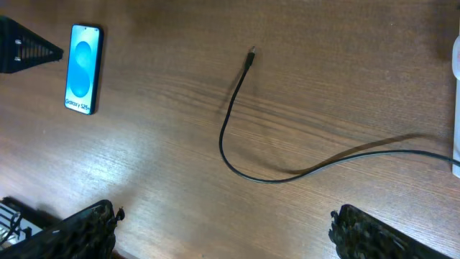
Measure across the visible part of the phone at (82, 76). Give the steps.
Real size ≈ 15.8 cm
Edge pixels: (79, 111), (88, 26)
Size in pixels = √((88 − 79)² + (111 − 26)²) = 85 px
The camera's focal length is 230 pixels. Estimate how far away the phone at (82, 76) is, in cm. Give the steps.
Depth = focal length × real size ÷ size in pixels = 230 × 15.8 ÷ 85 = 42.8 cm
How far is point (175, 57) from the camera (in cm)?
36.8
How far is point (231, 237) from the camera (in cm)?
35.8
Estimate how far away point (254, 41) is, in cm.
32.2
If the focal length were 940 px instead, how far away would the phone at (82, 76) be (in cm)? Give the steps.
Depth = focal length × real size ÷ size in pixels = 940 × 15.8 ÷ 85 = 174.7 cm
